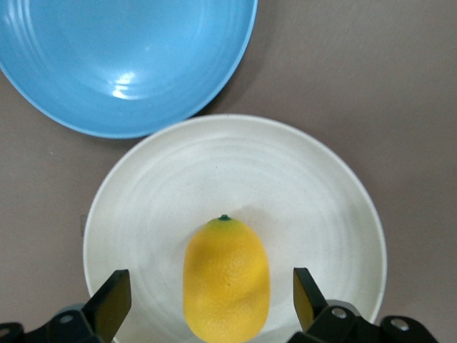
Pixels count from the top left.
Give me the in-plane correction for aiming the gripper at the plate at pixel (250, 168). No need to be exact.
0.03 m to the right, 0.06 m up
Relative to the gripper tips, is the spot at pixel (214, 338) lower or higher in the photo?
lower
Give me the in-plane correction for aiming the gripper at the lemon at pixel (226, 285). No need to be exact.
0.01 m to the right, 0.01 m down
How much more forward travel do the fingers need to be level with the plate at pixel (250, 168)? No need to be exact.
0.05 m
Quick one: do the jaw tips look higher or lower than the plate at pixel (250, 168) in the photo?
lower
